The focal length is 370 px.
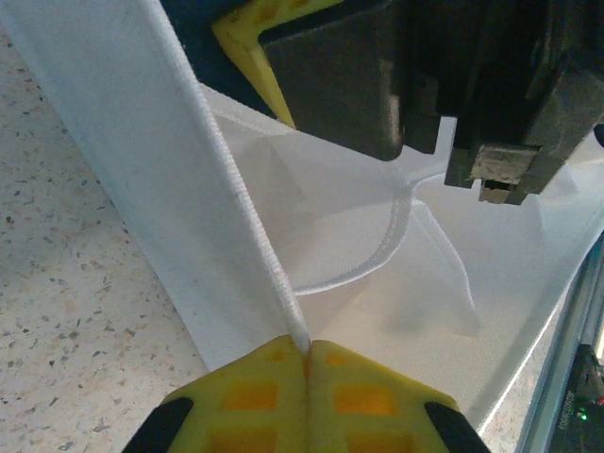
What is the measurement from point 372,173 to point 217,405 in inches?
7.99

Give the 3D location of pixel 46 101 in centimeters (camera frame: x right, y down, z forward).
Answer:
(-10.6, -5.2, 15.1)

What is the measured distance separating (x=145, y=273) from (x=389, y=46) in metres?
0.14

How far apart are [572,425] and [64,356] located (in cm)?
46.6

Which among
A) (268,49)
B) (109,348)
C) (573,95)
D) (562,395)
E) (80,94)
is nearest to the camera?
(573,95)

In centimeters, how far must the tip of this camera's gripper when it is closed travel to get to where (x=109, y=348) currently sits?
10.1

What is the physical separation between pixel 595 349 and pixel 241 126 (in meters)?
0.53

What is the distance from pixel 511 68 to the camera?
75 mm

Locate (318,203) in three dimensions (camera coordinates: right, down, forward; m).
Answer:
(0.010, -0.013, 0.217)

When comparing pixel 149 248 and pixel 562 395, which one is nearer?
pixel 149 248

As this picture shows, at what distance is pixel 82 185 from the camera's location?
15.4 centimetres

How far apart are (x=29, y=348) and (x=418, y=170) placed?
245mm

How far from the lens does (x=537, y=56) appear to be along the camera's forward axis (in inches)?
2.59

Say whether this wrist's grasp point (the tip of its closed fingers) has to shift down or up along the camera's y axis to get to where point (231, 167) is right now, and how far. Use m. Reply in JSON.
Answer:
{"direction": "up", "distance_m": 0.048}

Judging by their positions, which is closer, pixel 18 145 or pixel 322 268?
pixel 18 145

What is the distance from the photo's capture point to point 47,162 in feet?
0.48

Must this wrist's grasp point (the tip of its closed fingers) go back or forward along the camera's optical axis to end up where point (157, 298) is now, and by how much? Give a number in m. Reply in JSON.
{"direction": "forward", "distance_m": 0.072}

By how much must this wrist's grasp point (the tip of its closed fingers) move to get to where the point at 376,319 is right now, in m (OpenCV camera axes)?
(0.044, 0.023, 0.131)

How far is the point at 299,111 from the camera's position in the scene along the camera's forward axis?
0.11 metres

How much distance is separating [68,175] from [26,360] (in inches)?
2.89

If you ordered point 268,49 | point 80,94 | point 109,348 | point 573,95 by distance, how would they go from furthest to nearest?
point 109,348 → point 80,94 → point 268,49 → point 573,95

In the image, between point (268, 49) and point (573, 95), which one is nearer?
point (573, 95)

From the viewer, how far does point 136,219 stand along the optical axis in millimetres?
148

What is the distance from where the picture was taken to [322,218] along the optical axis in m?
0.22

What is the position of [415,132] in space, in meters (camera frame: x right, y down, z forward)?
(0.034, -0.028, 0.110)

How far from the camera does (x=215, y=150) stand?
3.42 inches

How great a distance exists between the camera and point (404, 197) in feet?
0.84
